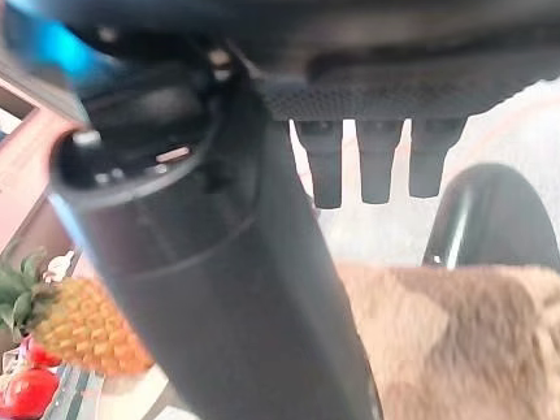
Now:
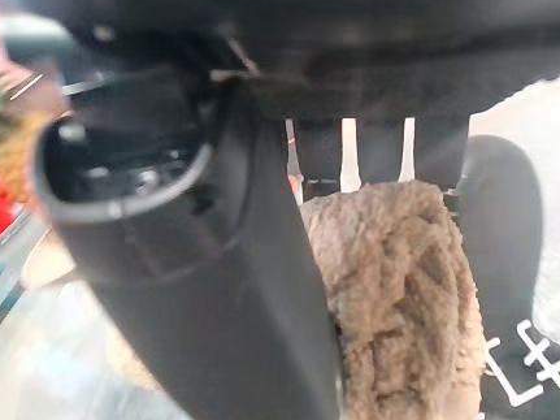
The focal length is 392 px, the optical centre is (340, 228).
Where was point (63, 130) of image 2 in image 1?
on the gripper
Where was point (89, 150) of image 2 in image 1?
on the gripper
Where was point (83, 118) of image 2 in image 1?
on the gripper
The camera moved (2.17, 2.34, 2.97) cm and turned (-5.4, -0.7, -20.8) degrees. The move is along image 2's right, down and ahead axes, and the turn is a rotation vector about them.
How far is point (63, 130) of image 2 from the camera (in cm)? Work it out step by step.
Match in image 1: it moves with the camera, so can't triangulate
Depth ≈ 5.4 cm
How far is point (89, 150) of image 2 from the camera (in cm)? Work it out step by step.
Match in image 1: it moves with the camera, so can't triangulate
Depth ≈ 5.4 cm
